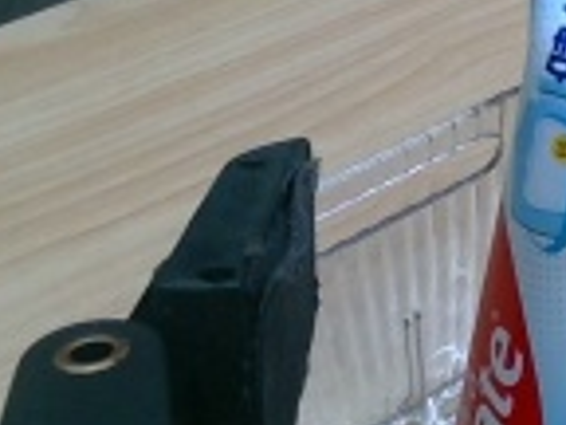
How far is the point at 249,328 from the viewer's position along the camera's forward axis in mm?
76

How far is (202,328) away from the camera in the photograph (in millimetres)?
76

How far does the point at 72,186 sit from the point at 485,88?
16.1 centimetres

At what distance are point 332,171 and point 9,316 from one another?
12.0 centimetres

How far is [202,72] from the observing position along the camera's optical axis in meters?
0.353

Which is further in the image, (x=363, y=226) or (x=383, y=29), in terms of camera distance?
(x=383, y=29)

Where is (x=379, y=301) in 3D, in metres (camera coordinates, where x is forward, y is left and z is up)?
(0.209, -0.024, -0.022)

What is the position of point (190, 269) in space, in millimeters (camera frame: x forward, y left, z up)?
(79, 8, -5)

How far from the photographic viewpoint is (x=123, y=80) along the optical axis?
357 mm

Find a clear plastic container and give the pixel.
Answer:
(402, 261)

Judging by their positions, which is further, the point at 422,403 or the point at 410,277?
the point at 422,403

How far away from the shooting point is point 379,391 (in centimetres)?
24.4

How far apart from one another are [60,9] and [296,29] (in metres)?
0.106

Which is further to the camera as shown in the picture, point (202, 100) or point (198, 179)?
point (202, 100)

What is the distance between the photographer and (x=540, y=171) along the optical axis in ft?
0.494

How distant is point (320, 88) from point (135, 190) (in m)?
0.082

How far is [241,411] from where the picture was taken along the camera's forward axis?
79 millimetres

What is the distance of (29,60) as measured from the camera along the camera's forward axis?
37.0cm
